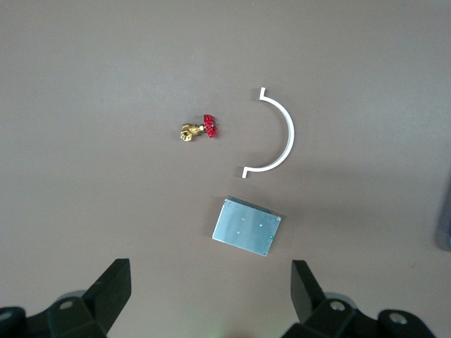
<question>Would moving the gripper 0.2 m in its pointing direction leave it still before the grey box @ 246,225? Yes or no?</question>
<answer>yes</answer>
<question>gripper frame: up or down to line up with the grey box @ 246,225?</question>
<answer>down</answer>
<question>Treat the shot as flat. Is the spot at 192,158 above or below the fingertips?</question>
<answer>above</answer>
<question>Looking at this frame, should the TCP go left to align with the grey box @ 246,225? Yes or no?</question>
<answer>no</answer>
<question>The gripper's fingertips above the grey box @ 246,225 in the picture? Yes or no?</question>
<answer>no</answer>
